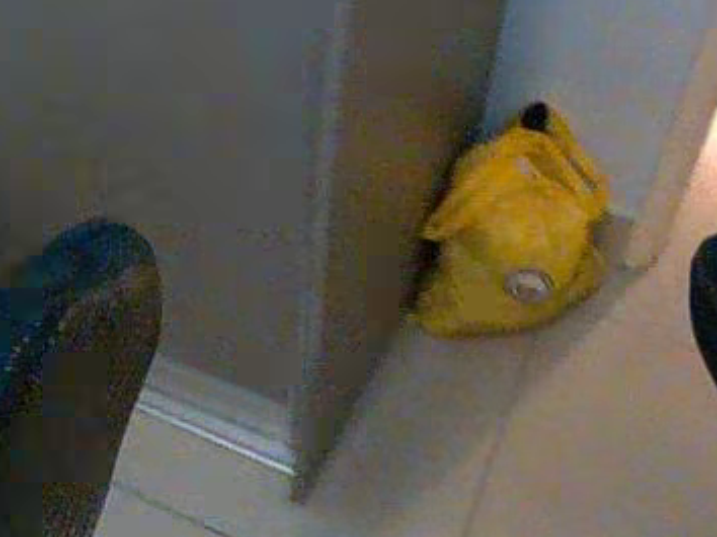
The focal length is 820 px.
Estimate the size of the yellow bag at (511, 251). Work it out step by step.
Real span: about 30.8 cm
Edge pixels: (506, 334), (522, 109)
Span in pixels = sqrt((522 - 506)^2 + (334 - 109)^2) = 226 px
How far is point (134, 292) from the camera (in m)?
0.091
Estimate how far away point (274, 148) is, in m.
0.716
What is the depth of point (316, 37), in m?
0.638
